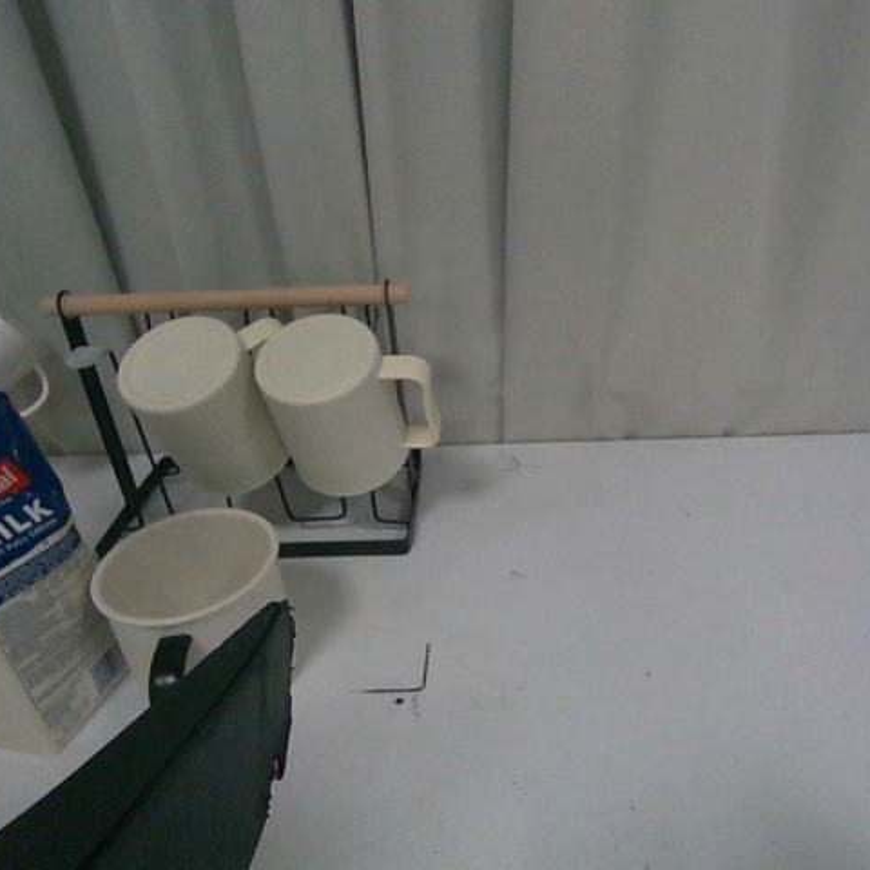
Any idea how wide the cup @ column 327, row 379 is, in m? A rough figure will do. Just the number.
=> 0.10
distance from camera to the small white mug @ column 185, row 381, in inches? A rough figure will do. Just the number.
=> 16
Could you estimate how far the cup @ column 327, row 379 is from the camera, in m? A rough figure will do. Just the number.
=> 0.42
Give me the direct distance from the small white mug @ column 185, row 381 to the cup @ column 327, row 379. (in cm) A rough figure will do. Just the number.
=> 8
